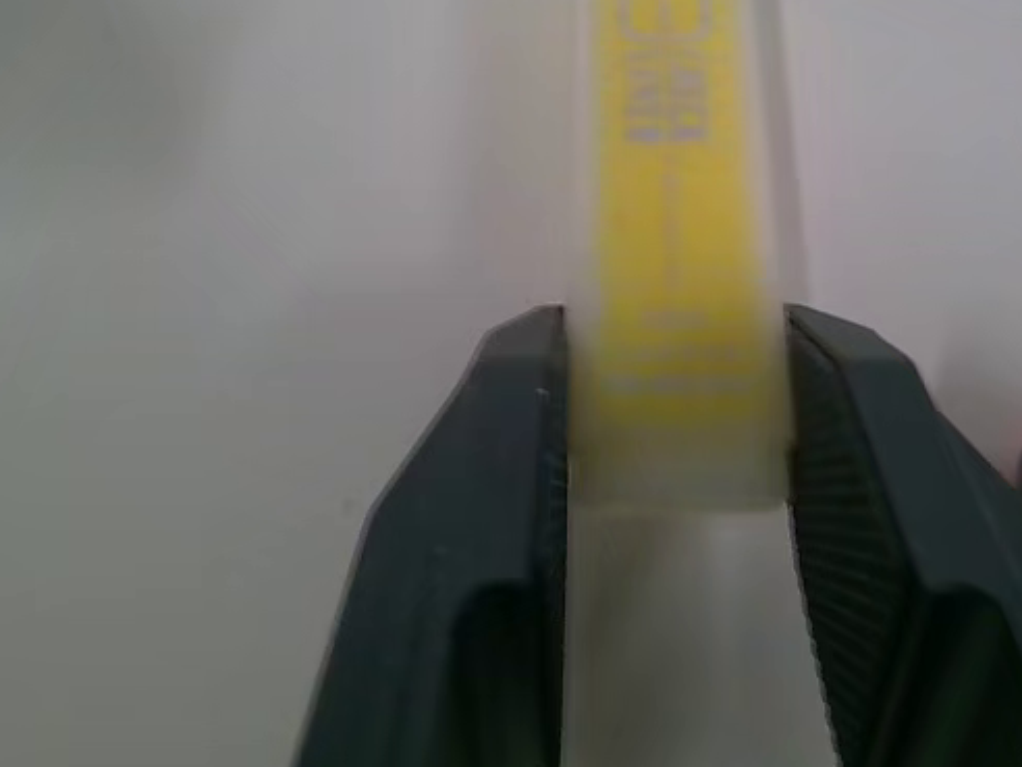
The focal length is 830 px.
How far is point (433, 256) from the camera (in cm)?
11.2
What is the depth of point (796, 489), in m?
0.081
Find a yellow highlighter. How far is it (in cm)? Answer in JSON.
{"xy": [676, 321], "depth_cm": 8.5}
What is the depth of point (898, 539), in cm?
5.9
